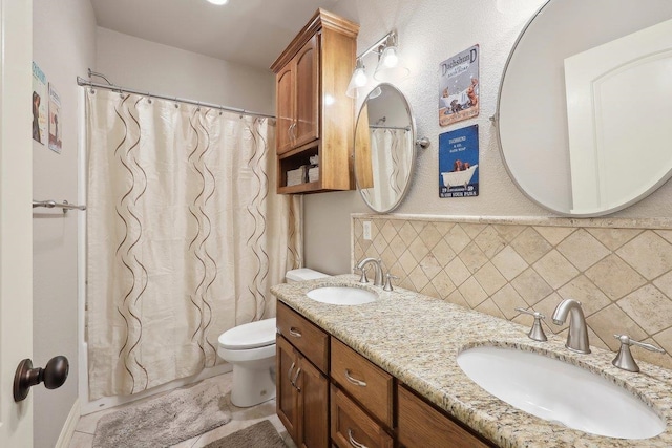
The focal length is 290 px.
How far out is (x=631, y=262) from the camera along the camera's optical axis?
77 centimetres

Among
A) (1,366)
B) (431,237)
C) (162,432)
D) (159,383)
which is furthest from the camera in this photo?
(159,383)

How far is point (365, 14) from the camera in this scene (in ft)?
5.64

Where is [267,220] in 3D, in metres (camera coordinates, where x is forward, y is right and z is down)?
(2.38, -0.56, -0.03)

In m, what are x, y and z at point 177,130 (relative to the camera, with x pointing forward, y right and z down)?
(2.02, -1.10, -0.65)

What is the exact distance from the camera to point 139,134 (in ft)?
6.20

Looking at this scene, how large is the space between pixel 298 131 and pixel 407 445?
1709mm

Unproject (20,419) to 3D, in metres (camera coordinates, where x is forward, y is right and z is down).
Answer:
(0.50, -0.54, 0.33)

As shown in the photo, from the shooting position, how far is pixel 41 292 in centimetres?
115

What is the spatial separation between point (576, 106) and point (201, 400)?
2.42 metres

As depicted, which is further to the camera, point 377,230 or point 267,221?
point 267,221

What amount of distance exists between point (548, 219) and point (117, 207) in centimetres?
225

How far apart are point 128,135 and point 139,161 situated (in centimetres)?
16

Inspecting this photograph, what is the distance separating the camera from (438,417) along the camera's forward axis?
0.65m

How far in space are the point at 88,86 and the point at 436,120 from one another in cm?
202

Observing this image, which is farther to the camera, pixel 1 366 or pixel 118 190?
pixel 118 190

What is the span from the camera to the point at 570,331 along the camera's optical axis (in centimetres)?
79

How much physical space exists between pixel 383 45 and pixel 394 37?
8cm

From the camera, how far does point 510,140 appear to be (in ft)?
3.35

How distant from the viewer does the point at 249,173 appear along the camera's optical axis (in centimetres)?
228

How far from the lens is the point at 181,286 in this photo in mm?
2031

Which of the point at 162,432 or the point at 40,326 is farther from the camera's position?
the point at 162,432

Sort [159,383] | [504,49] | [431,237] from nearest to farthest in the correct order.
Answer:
1. [504,49]
2. [431,237]
3. [159,383]
